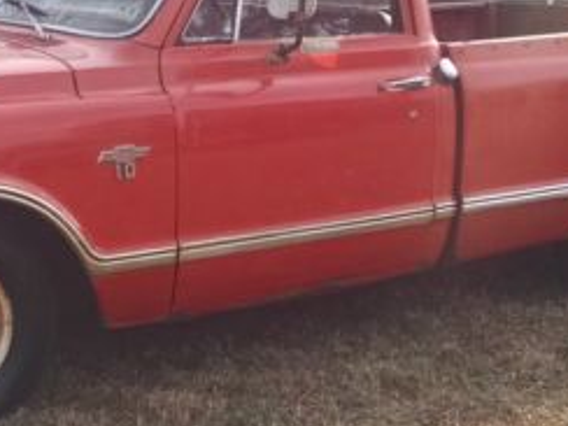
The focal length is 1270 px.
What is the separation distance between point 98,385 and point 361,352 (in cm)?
109

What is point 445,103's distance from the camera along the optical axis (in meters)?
4.96

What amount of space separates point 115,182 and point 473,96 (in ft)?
5.31

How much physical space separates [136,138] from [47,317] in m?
0.67

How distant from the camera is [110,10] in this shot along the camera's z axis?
4.47m

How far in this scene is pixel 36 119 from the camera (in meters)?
3.96

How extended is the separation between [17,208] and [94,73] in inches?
20.4

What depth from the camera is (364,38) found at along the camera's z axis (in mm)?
4833

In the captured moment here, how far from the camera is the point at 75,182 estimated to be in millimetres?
4038

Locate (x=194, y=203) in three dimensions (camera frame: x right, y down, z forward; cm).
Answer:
(-31, -3, 431)

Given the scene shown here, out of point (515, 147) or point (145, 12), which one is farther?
point (515, 147)

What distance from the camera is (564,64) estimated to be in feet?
17.6

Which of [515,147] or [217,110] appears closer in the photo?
[217,110]

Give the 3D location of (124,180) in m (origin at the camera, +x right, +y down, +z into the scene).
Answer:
(-0.52, -0.11, 4.14)

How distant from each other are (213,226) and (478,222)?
4.24 ft

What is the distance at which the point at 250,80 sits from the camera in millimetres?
4448

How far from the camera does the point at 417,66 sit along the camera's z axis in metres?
4.91

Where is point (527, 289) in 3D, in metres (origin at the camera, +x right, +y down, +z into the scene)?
(1.12, 0.35, 6.02)

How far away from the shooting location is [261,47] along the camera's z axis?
450 centimetres

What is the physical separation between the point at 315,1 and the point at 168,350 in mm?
1526
